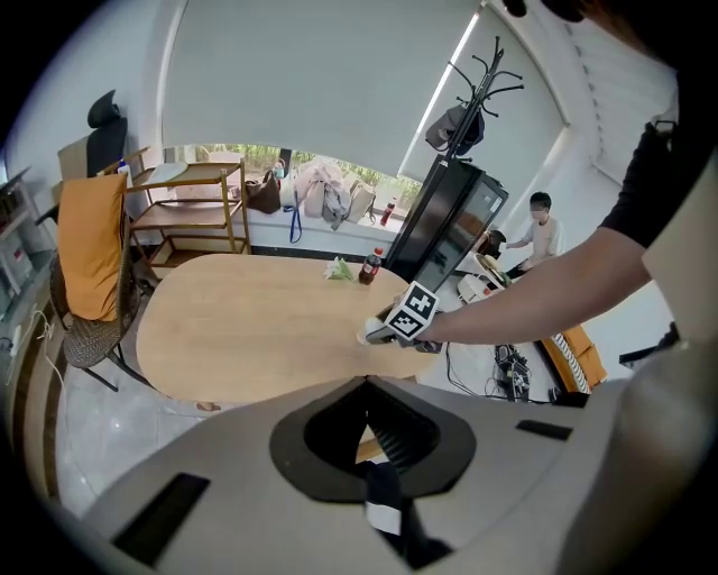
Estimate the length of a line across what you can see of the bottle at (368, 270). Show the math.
Real size ≈ 15.3 cm
Opposite edges: (362, 283), (380, 248)
Size in pixels = √((380 − 362)² + (283 − 248)²) = 39 px
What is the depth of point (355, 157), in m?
1.004
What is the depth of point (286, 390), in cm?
33.9
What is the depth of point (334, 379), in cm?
39.6
